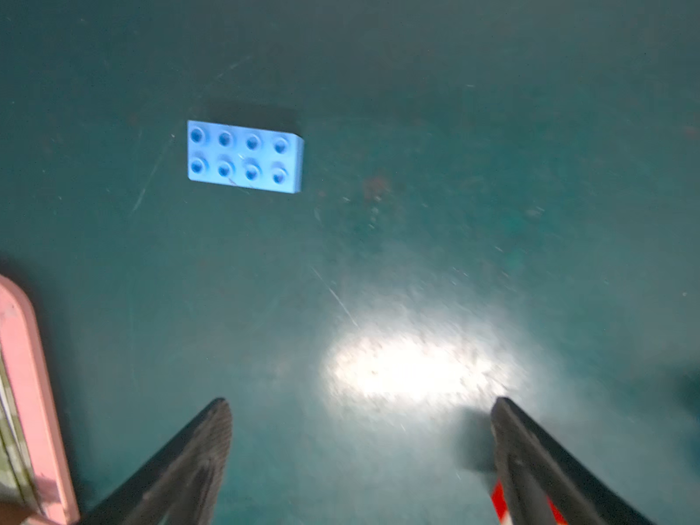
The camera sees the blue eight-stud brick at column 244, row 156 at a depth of 6.9 inches.
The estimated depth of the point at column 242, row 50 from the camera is 7.0 inches.
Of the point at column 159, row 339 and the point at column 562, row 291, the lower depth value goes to the point at column 562, row 291.
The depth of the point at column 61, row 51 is 7.3 inches.
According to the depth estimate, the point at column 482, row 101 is 6.9 inches from the camera.
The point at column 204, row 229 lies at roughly 8.1 inches from the camera.
